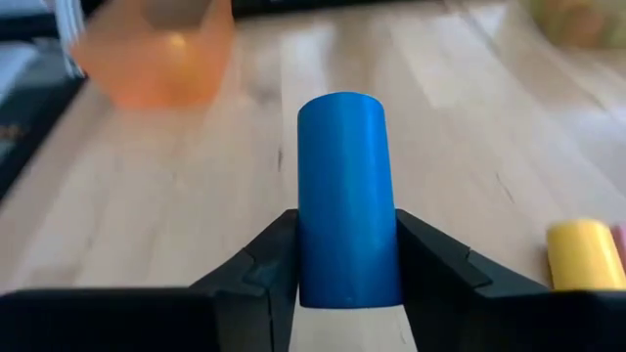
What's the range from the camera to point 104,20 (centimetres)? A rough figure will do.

I'd estimate 34 cm.

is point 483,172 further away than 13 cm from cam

Yes.

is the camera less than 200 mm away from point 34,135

No.

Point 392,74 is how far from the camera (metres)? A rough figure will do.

Point 392,74 sits about 0.35 m away.

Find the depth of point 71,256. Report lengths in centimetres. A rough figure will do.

I'd say 23 cm.

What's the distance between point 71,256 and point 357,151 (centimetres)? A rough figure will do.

Just about 24 cm.

